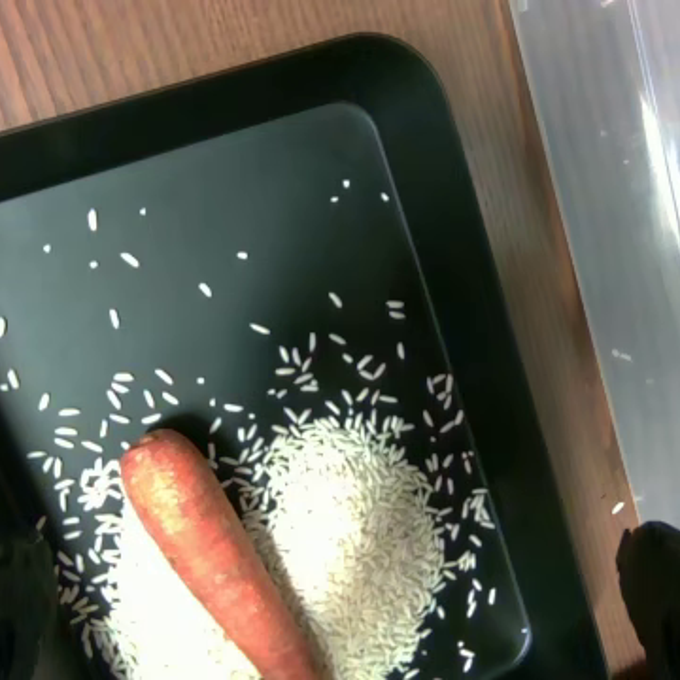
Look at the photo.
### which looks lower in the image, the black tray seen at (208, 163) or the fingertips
the fingertips

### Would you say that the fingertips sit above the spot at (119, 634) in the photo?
yes

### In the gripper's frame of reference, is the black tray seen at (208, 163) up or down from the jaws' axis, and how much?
up: 3.4 centimeters

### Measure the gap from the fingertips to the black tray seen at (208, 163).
about 15.8 centimeters

